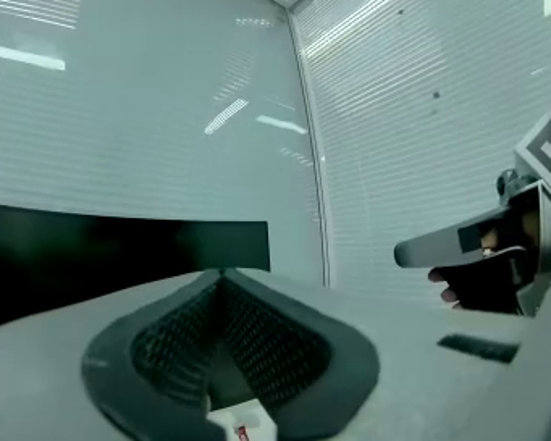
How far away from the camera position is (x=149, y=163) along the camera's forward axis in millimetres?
551

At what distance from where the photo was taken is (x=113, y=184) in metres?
0.490

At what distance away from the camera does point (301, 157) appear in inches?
37.36

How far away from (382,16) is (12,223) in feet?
4.035

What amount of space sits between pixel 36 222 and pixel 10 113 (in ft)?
1.060

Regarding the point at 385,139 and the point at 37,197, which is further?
the point at 385,139

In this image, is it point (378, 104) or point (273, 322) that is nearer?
point (273, 322)

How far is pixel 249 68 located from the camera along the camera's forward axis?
0.808m

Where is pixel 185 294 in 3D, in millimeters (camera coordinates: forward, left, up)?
(92, 33, -30)

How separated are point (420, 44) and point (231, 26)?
28.13 inches

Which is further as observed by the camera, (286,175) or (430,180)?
(286,175)

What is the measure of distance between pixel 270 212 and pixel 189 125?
0.383 metres

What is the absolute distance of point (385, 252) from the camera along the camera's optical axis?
2.752ft

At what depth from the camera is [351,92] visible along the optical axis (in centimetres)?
86.8

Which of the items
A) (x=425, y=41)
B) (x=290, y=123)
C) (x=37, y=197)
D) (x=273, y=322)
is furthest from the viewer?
(x=290, y=123)

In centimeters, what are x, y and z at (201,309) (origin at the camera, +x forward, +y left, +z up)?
(9.9, 2.9, -3.8)

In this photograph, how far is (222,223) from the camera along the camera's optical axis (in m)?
0.482

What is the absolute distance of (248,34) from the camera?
0.821 meters

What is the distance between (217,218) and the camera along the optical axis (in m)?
0.685

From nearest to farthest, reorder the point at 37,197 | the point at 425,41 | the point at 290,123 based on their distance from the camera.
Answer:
the point at 37,197 → the point at 425,41 → the point at 290,123

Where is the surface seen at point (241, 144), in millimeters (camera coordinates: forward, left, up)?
(756, 105, 242)

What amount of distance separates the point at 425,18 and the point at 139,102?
3.191 ft

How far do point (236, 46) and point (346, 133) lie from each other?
1.803ft
